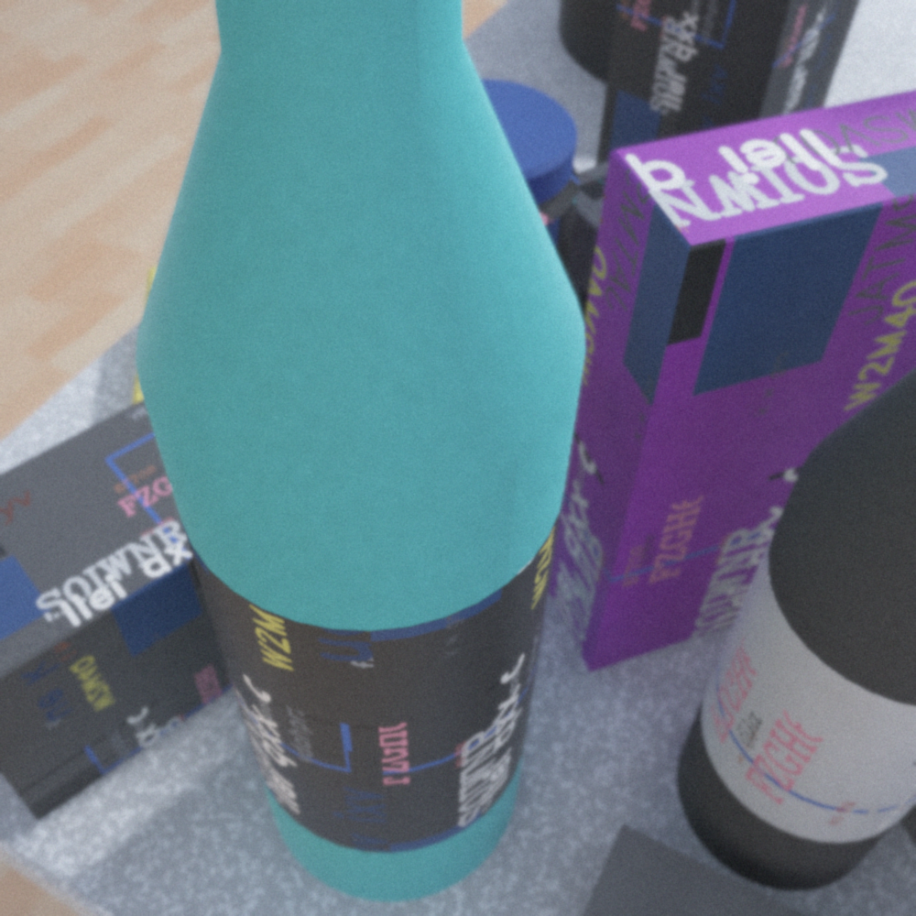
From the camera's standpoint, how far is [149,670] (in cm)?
29.9

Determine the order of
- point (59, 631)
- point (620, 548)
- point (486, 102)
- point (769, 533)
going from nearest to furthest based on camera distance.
point (486, 102) → point (59, 631) → point (620, 548) → point (769, 533)

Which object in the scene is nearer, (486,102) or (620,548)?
(486,102)

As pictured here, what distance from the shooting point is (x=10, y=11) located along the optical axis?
6.642ft

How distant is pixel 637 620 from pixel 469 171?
0.702 feet

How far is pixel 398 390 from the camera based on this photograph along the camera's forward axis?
146mm

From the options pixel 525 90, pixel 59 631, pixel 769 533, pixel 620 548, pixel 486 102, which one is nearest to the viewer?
pixel 486 102

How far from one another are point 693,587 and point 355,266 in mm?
215

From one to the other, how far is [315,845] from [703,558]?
0.137 metres

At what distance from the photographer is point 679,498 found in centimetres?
28.0

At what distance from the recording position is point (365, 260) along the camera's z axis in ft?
0.450

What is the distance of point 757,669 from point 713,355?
0.242ft

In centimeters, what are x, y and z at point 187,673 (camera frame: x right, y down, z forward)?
(-8.2, 6.5, 31.4)

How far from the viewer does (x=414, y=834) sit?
0.258 meters

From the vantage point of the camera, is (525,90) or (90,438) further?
(525,90)

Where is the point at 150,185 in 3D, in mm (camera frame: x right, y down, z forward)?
(-494, -438, 1673)

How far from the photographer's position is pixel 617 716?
0.334 m

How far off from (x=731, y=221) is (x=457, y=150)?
96 mm

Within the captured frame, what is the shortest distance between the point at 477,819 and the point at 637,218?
0.512 ft

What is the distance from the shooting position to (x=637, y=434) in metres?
0.256

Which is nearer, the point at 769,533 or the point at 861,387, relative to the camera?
the point at 861,387

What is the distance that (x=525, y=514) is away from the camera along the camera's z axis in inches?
6.93

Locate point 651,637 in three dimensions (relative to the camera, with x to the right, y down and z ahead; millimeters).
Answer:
(63, 59, 340)
